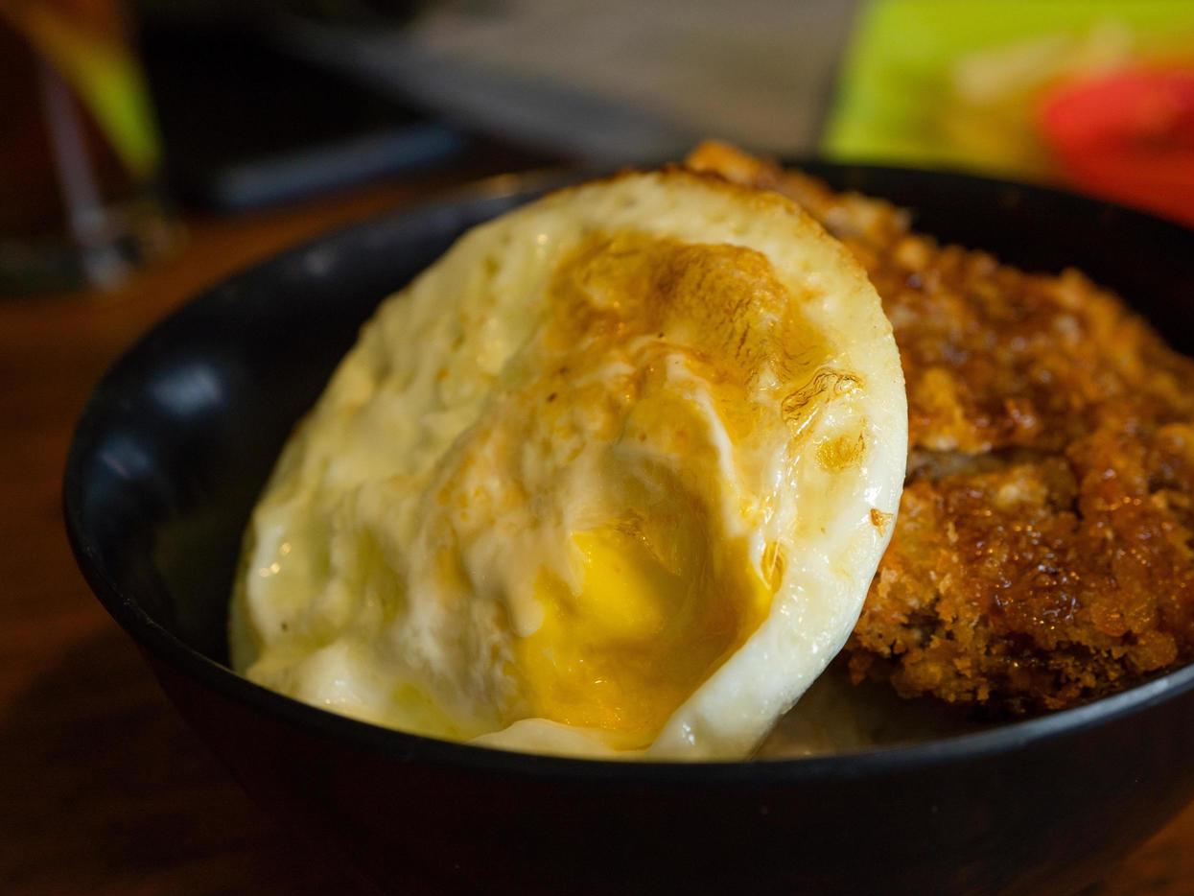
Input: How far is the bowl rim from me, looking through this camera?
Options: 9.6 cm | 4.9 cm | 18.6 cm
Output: 18.6 cm
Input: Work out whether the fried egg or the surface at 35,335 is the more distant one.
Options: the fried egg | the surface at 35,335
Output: the surface at 35,335
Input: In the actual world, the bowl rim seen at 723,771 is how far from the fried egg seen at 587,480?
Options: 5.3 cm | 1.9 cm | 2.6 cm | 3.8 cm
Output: 5.3 cm
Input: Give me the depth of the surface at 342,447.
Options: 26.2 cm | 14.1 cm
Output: 26.2 cm
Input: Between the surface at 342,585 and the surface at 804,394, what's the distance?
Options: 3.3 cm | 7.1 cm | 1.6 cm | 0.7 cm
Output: 7.1 cm
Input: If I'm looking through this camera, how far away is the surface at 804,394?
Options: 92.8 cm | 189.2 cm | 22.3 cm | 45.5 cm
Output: 22.3 cm
